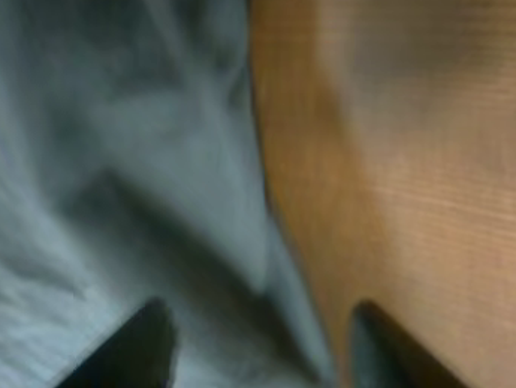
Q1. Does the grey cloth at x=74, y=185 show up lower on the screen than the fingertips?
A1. no

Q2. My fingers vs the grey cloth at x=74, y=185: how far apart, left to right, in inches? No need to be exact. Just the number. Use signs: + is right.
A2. -2

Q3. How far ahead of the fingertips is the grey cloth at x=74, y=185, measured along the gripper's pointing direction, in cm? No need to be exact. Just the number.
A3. 6

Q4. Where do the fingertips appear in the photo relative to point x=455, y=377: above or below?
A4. above

